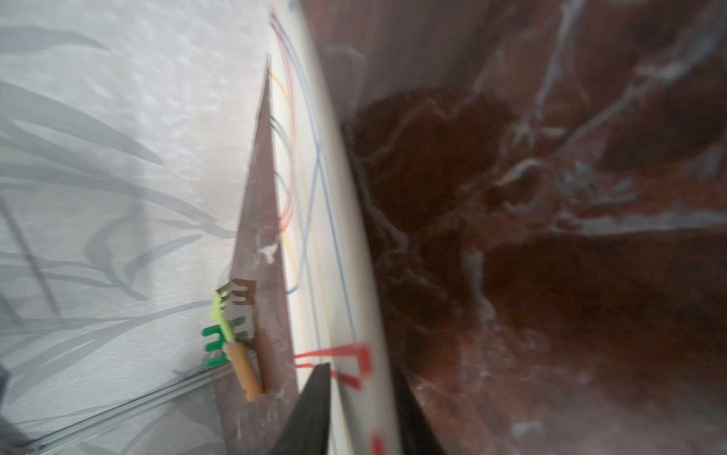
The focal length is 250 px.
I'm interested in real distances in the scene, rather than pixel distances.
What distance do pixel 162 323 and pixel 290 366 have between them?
404mm

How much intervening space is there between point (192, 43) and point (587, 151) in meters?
0.318

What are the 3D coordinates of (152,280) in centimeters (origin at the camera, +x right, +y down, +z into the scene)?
(-34.3, 8.1, 43.1)

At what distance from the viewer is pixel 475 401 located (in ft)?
0.394

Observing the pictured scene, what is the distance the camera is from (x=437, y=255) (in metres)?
0.127

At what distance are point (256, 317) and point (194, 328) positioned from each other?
0.339 m

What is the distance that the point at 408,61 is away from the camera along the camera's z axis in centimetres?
12.9

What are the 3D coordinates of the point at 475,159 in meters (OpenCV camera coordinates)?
(0.051, -0.028, 0.108)

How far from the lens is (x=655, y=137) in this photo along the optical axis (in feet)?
0.233

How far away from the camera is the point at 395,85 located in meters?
0.136

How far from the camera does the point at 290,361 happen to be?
0.284 m

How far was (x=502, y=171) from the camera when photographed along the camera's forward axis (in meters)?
0.101

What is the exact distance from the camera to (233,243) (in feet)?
1.508

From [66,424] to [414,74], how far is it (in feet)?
3.227

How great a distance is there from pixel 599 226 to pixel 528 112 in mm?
43

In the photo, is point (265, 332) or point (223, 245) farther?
point (223, 245)

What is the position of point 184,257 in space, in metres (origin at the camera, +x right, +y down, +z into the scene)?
(-0.288, 0.044, 0.430)

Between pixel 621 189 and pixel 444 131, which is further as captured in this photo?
pixel 444 131

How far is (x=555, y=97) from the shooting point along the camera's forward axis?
0.284ft

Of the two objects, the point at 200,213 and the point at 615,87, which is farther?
the point at 200,213

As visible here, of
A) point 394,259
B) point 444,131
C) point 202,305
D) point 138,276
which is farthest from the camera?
point 202,305

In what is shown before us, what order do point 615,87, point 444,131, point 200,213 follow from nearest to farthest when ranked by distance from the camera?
point 615,87 < point 444,131 < point 200,213

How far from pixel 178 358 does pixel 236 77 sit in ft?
2.224
